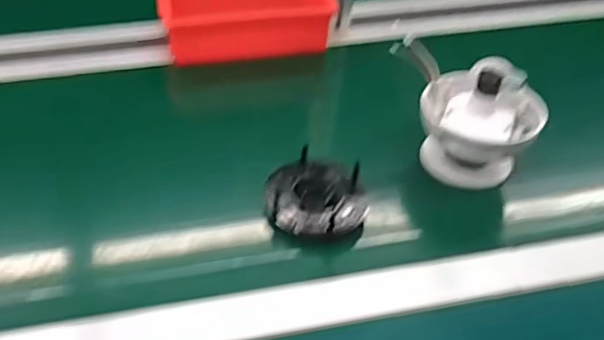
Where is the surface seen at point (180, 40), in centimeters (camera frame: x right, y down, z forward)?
(-16.8, -18.0, 74.5)

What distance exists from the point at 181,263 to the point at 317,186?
0.154 m

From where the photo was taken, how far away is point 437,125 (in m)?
0.587

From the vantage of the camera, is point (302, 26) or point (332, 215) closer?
point (332, 215)

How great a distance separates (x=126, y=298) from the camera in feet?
1.696

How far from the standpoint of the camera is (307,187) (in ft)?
1.866

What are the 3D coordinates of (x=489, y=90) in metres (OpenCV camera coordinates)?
(0.184, -0.081, 0.574)

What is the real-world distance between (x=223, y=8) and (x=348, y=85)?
0.834 ft

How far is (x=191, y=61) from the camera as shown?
30.04 inches

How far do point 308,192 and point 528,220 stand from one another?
241 millimetres

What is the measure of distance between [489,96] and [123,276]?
0.400 meters

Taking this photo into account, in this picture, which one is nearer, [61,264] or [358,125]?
[61,264]

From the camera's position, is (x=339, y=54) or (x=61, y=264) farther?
(x=339, y=54)

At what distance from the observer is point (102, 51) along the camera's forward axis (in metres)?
1.038

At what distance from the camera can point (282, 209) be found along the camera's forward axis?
0.553 m

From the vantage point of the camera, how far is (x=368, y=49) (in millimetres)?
863

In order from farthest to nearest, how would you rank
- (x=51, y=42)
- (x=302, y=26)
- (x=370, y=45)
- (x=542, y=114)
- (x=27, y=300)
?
(x=51, y=42) → (x=370, y=45) → (x=302, y=26) → (x=542, y=114) → (x=27, y=300)

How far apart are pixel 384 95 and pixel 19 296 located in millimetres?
612

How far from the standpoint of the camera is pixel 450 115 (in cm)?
59.2

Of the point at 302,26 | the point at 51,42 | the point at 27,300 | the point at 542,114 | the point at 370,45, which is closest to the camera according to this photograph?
the point at 27,300

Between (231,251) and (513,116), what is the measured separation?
316 mm

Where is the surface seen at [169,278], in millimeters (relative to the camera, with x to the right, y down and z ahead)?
(-126, 102, 521)

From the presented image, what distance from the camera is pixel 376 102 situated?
2.984 feet
